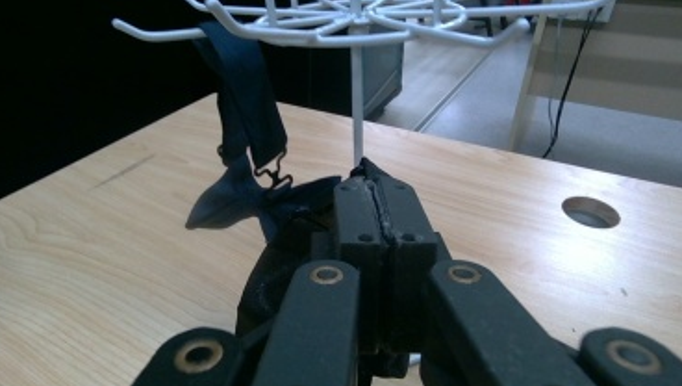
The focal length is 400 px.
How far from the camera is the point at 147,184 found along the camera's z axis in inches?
17.35

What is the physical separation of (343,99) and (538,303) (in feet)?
4.478

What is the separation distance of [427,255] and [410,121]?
1.961 metres

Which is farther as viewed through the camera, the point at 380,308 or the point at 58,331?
the point at 58,331

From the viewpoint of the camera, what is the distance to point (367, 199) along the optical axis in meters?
0.098

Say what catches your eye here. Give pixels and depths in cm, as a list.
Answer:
- rack (354, 15): 18.6 cm

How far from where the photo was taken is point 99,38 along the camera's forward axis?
3.274 ft

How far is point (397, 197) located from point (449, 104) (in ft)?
7.069

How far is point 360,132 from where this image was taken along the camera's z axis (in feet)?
0.744

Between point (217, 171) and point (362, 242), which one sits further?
point (217, 171)

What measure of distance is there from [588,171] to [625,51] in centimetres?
105.8

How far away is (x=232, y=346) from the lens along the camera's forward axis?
57mm

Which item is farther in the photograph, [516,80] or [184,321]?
[516,80]

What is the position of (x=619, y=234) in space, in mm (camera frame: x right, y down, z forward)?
(249, 37, 359)

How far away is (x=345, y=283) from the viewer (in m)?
0.069

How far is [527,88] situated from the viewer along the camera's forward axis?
140.7 centimetres

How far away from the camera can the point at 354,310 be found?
0.062 meters

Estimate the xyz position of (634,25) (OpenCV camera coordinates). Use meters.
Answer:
(0.859, -0.491, 1.172)
